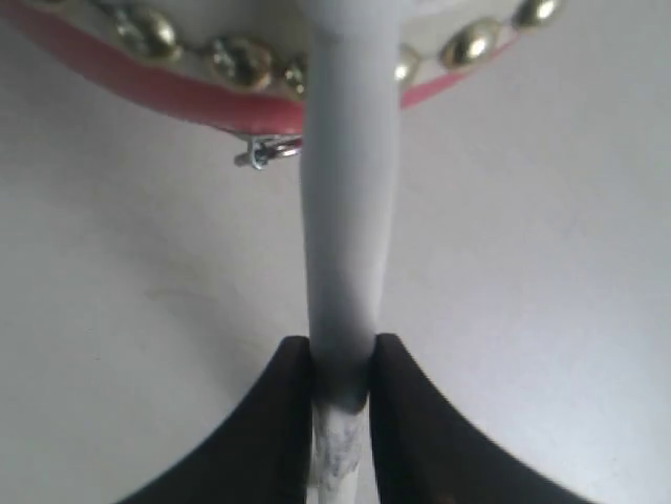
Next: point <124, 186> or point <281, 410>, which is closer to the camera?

Out of point <124, 186> and point <281, 410>, closest to the camera is point <281, 410>.

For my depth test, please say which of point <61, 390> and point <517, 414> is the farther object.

When point <61, 390> and point <517, 414> are compared by camera distance, the farther is point <517, 414>.

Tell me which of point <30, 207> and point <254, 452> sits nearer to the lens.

Depth-wise, of point <30, 207> and point <254, 452>, the nearer is point <254, 452>.

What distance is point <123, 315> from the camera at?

Point <123, 315> is at a depth of 7.2 in.

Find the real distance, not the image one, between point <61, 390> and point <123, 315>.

Going straight from point <61, 390> to point <123, 315> covers 1.4 in.

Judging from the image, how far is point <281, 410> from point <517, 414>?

The straight-line distance between point <281, 410> and point <517, 414> is 7.4 in.

